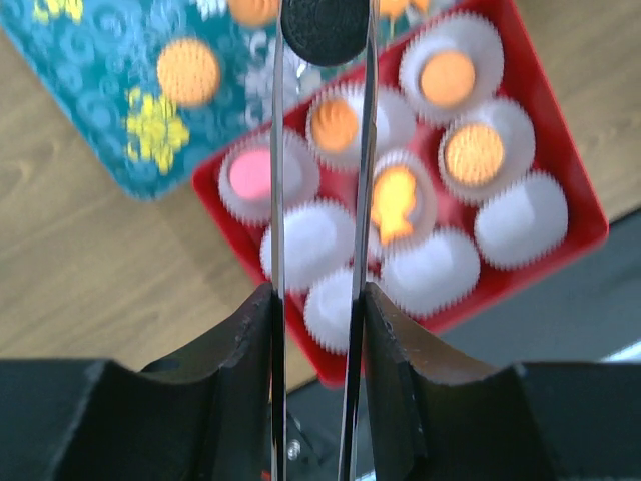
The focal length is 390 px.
[request] How far is pixel x=358, y=46 to pixel x=529, y=48 in centimeters? Just the number.
[reply] 20.4
[request] checking depth order, pixel x=626, y=337 or pixel x=243, y=96 nearer the camera?
[reply] pixel x=243, y=96
[request] I'm wondering how far pixel x=626, y=337 is from pixel x=243, y=96. Measure in centimeters. Just the number.
[reply] 41.2
[request] From the camera, how far is pixel x=529, y=48 in centimeters? Just the number.
[reply] 25.9
[request] Checking: how far is pixel x=277, y=345 from pixel x=202, y=284 in centimeters? Just the number.
[reply] 24.0
